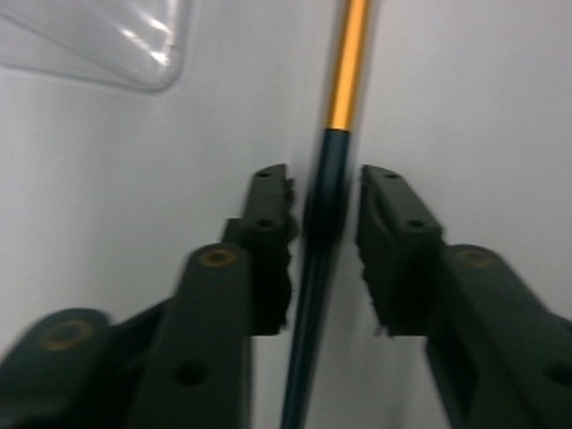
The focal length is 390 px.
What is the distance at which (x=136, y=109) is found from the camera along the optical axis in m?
0.12

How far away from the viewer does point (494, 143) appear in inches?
4.13

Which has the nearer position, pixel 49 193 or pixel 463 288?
pixel 463 288

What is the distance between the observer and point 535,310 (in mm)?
59

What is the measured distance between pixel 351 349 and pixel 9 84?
13.1 cm

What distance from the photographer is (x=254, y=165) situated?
0.372ft

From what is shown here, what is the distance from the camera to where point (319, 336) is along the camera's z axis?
116 millimetres

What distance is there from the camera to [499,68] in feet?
0.34

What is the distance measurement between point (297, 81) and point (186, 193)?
0.05 metres

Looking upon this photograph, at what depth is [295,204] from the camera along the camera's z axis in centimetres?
10.7

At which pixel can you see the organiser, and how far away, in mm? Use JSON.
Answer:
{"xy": [99, 36], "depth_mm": 115}

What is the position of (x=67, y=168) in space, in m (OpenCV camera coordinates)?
(-0.067, -0.014, 0.120)

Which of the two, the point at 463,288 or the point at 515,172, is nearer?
the point at 463,288

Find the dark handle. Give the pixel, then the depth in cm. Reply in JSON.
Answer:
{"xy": [326, 179], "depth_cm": 10.9}

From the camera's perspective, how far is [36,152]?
12.1cm

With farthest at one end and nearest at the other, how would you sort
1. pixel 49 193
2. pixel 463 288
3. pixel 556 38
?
pixel 49 193 → pixel 556 38 → pixel 463 288

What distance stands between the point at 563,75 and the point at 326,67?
64 mm

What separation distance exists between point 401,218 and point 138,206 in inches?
3.12

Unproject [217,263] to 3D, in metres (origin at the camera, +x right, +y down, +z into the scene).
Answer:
(-0.013, 0.009, 0.072)
